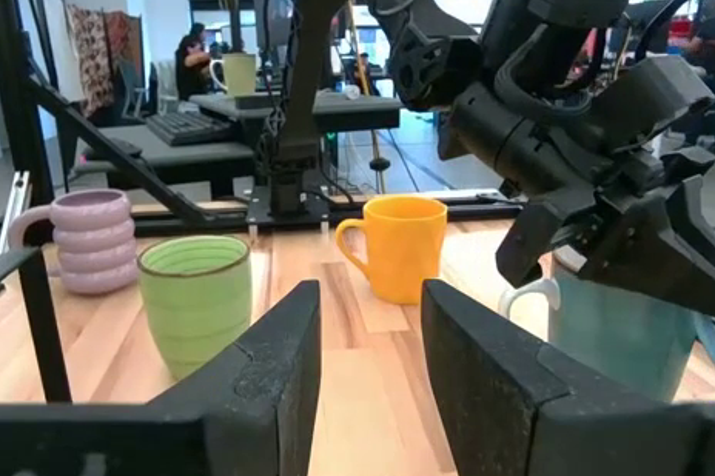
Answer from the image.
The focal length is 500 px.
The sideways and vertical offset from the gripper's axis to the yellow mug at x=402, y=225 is 6.3 centimetres right and 13.2 centimetres down.
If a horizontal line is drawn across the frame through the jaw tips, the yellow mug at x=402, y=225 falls above it.
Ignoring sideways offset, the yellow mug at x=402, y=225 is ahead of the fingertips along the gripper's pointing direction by 37.2 centimetres.
